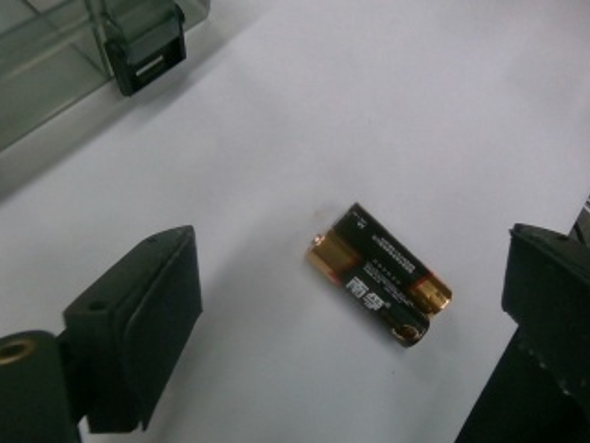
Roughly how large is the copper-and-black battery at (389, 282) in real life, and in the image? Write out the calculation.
Physical span ~ 4.8 cm
Endpoints: (330, 229), (428, 318)
Span in pixels = sqrt((428 - 330)**2 + (318 - 229)**2) = 132 px
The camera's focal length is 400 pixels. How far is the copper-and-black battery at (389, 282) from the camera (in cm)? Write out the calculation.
Distance from the camera = focal length * physical span / span in pixels = 400 * 4.8 / 132 = 14.5 cm
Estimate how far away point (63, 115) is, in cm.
13.3
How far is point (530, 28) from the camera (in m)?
0.226
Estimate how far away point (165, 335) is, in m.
0.079
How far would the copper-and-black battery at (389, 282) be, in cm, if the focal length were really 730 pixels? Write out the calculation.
Distance from the camera = focal length * physical span / span in pixels = 730 * 4.8 / 132 = 26.5 cm
